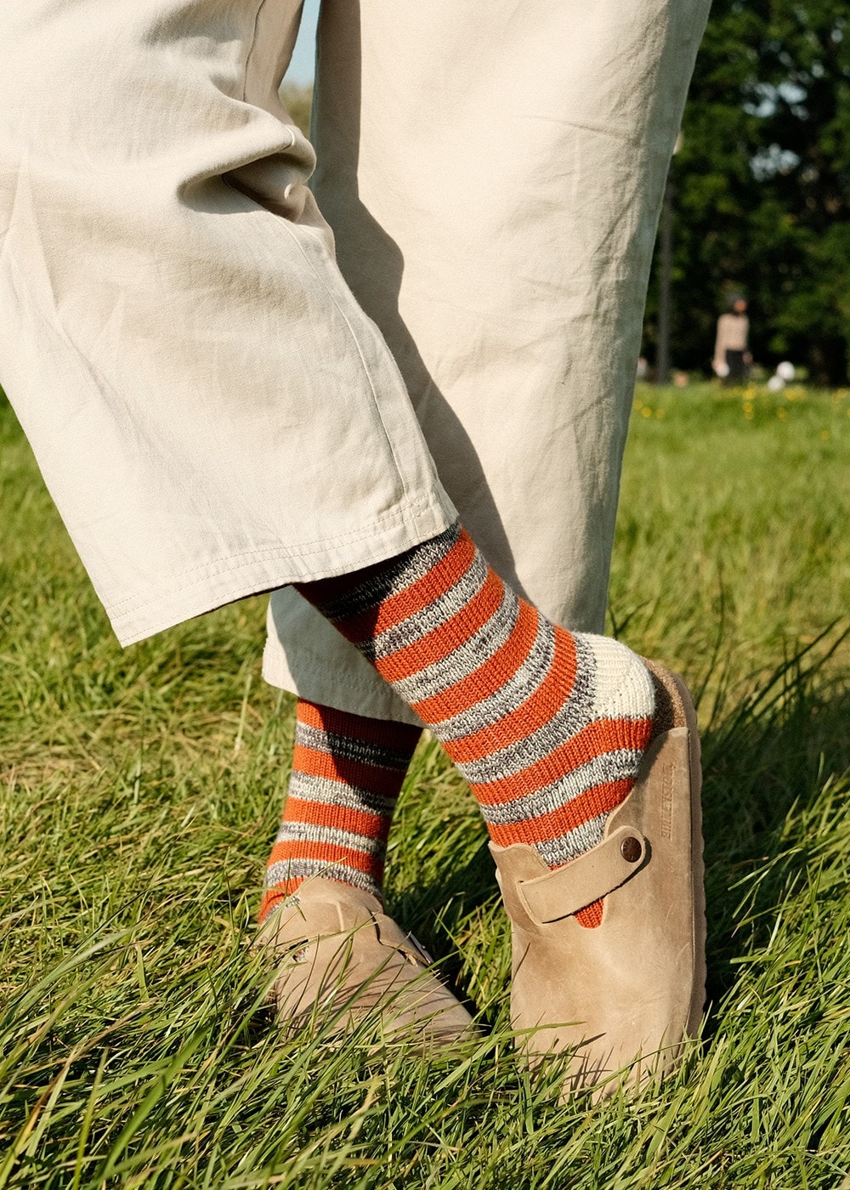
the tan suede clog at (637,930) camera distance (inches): 42.1
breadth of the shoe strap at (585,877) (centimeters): 2.7
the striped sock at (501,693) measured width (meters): 0.097
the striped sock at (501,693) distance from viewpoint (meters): 1.051
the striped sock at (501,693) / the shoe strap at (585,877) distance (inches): 4.6
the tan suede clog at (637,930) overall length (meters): 0.246
